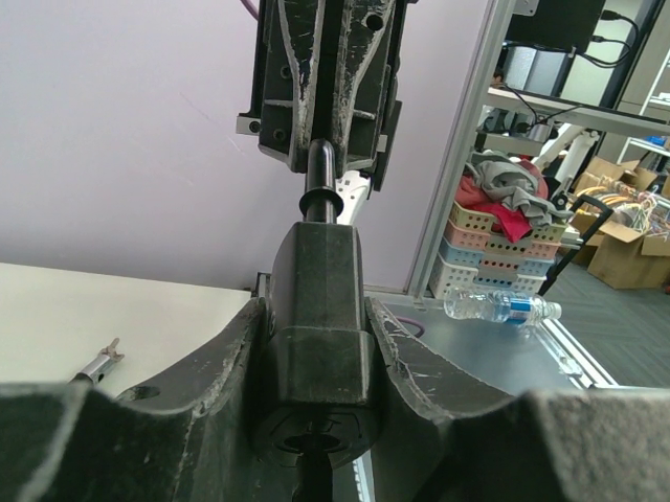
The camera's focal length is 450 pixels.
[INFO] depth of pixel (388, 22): 0.189 metres.
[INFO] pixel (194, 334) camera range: 0.648 metres.
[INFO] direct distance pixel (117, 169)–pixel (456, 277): 0.616 metres.
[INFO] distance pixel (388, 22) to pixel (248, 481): 0.178 metres.
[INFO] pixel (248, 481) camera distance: 0.106 metres.
